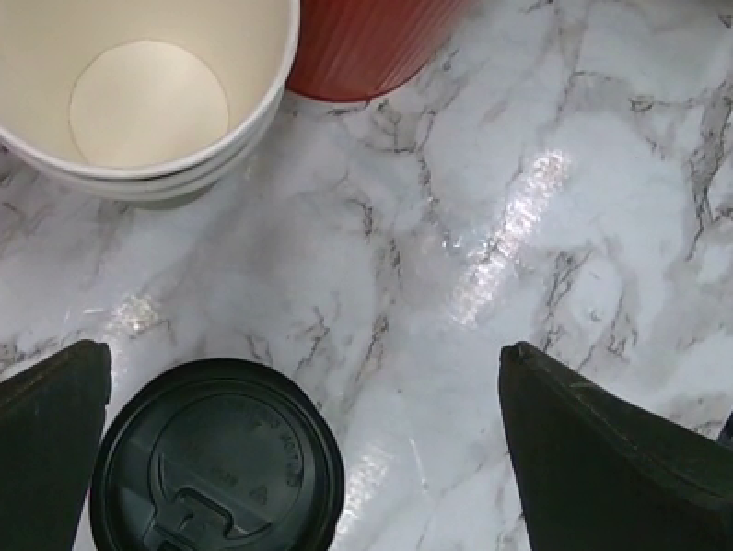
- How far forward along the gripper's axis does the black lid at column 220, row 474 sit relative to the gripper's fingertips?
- 3.6 cm
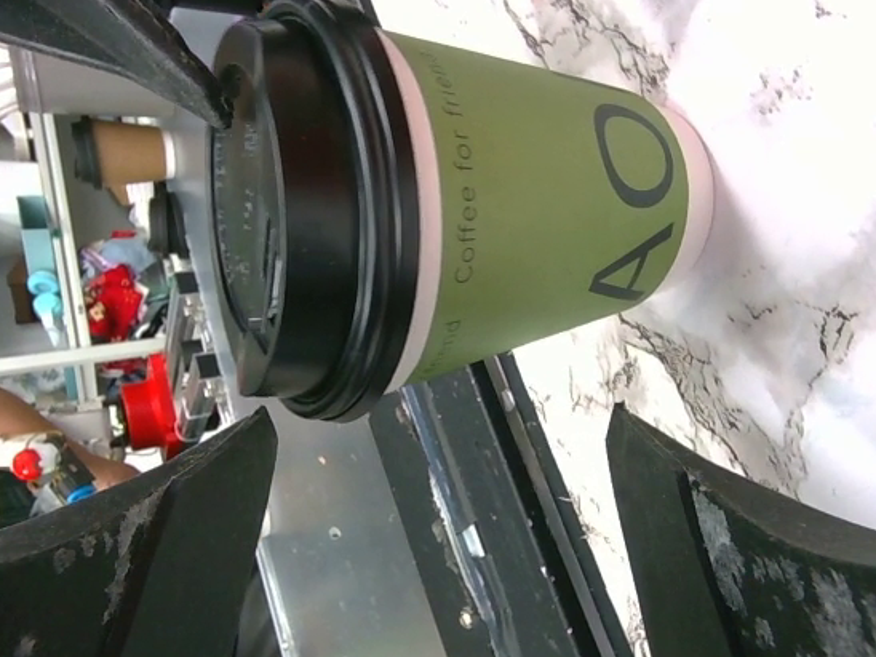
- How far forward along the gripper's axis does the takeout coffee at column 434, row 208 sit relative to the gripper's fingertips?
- 1.3 cm
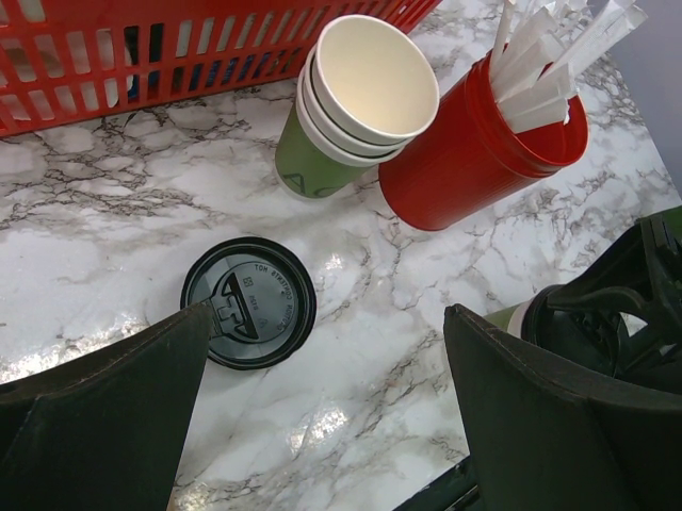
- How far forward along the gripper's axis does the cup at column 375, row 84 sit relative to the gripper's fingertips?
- 17.7 cm
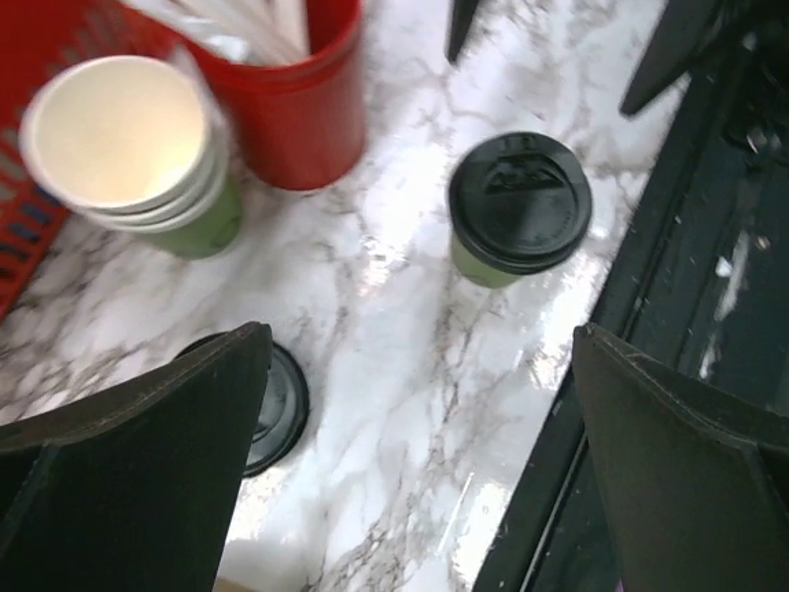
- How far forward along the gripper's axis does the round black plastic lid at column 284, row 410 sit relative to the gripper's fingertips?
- 7.2 cm
